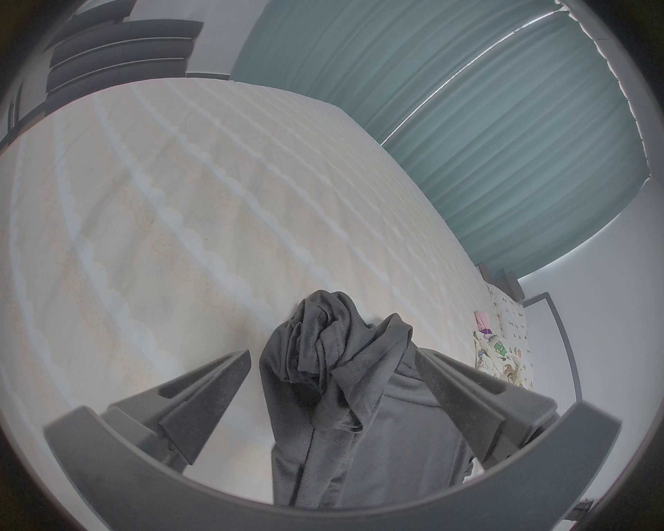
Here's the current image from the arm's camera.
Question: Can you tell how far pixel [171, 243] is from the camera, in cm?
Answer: 11.4 centimeters.

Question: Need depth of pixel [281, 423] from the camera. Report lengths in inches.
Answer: 4.0 inches.

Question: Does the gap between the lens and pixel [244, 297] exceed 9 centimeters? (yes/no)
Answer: Yes.

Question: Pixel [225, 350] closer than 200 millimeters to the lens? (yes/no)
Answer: Yes.

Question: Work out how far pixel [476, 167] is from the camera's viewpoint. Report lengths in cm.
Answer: 95.1 centimeters.

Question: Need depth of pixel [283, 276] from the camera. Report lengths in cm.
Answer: 16.7 centimeters.

